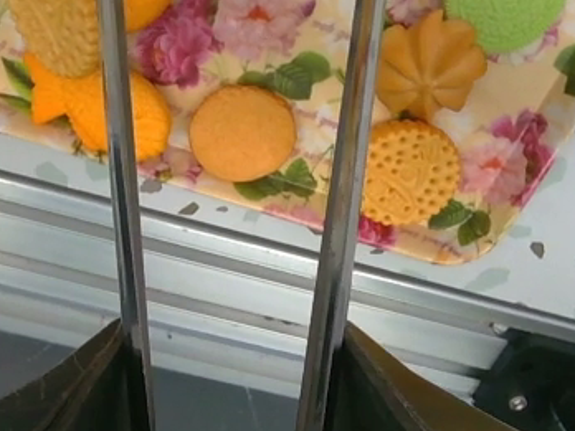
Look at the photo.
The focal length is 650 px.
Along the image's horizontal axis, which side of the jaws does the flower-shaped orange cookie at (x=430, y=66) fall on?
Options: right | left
right

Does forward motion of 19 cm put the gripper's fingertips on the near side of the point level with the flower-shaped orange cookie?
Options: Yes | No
No

